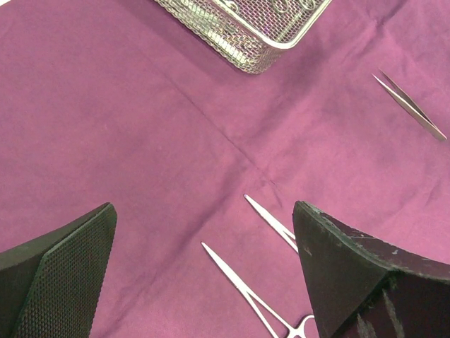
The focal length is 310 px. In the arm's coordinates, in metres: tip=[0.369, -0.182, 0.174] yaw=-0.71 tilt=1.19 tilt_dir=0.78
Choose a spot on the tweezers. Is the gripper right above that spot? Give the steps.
Tweezers: at (402, 98)
Going straight down, the gripper lands at: (169, 238)
Error right in the picture ≈ 0.313 m
Error up in the picture ≈ 0.197 m
Picture right, in the arm's axes = (cos(yaw), sin(yaw)) = (cos(-0.71), sin(-0.71)) = (0.758, -0.652)
Picture up, in the arm's axes = (-sin(yaw), cos(yaw)) = (0.652, 0.758)
Move = error right × picture right + error up × picture up = 0.313 × (0.758, -0.652) + 0.197 × (0.652, 0.758) = (0.366, -0.055) m
Goal = tip + move = (0.369, -0.182) + (0.366, -0.055) = (0.735, -0.237) m
Distance to move = √(0.366² + (-0.055)²) = 0.370 m
Lined up (within 0.02 m)? 0.370 ≥ 0.02, so no
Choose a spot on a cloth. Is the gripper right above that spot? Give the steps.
Cloth: at (77, 109)
Going straight down, the gripper lands at: (169, 238)
Error right in the picture ≈ -0.097 m
Error up in the picture ≈ 0.122 m
Picture right, in the arm's axes = (cos(yaw), sin(yaw)) = (cos(-0.71), sin(-0.71)) = (0.758, -0.652)
Picture up, in the arm's axes = (-sin(yaw), cos(yaw)) = (0.652, 0.758)
Move = error right × picture right + error up × picture up = -0.097 × (0.758, -0.652) + 0.122 × (0.652, 0.758) = (0.006, 0.156) m
Goal = tip + move = (0.369, -0.182) + (0.006, 0.156) = (0.375, -0.026) m
Distance to move = √(0.006² + 0.156²) = 0.156 m
Lined up (within 0.02 m)? 0.156 ≥ 0.02, so no
